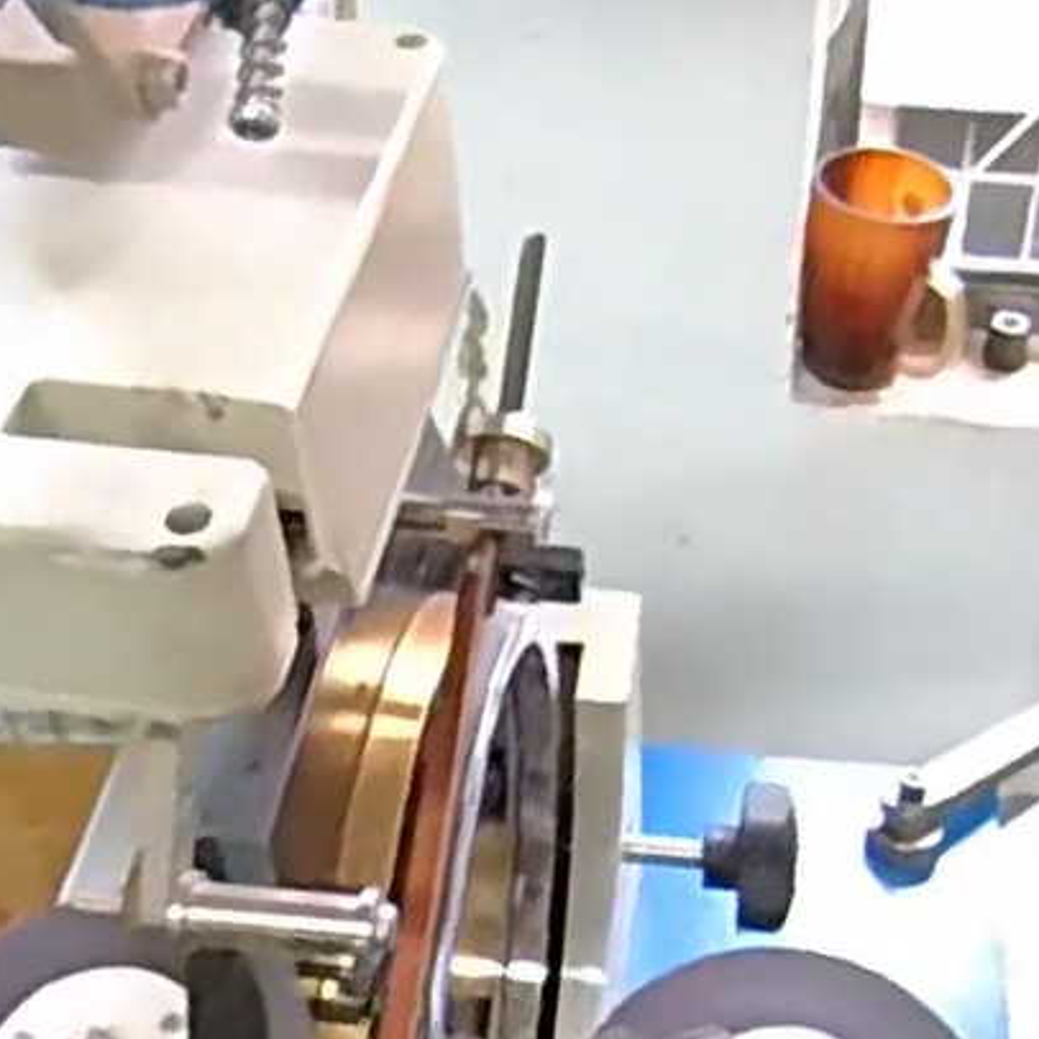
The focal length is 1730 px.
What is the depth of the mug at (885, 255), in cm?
97.1
